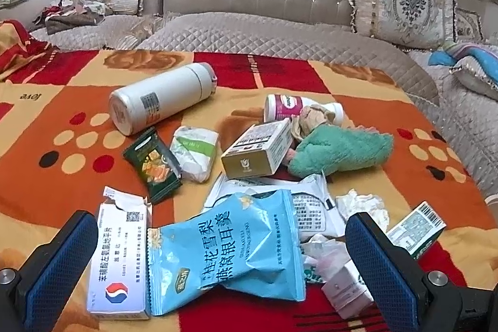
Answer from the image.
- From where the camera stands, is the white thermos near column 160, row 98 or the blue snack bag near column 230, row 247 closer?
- The blue snack bag.
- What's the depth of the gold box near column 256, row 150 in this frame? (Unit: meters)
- 0.281 m.
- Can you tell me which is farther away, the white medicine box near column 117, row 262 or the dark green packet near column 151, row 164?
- The dark green packet.
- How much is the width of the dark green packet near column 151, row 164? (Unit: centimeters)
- 4.4 cm.
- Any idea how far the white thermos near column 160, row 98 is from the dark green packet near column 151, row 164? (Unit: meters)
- 0.112 m.
